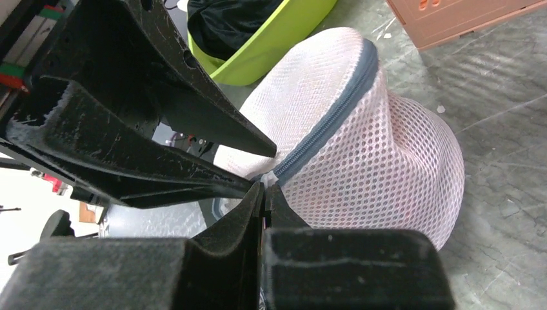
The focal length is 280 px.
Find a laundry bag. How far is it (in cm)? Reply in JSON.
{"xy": [365, 168], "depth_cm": 15.2}
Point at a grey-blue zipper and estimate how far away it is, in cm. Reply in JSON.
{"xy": [361, 81], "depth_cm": 14.4}
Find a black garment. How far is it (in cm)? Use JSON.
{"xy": [224, 20], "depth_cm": 42.7}
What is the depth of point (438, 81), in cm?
26.5
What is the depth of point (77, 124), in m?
0.09
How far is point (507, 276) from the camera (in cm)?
19.9
